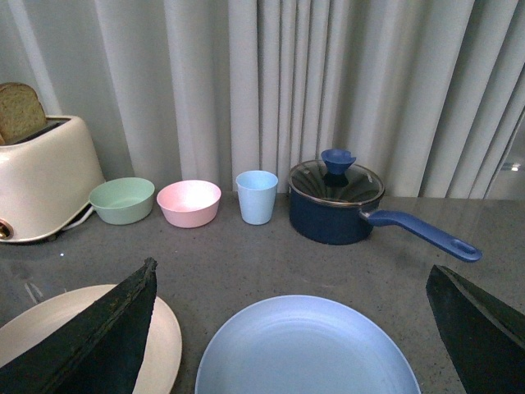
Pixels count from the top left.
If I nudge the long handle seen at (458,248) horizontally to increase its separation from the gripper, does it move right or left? right
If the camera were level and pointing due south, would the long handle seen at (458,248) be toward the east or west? west
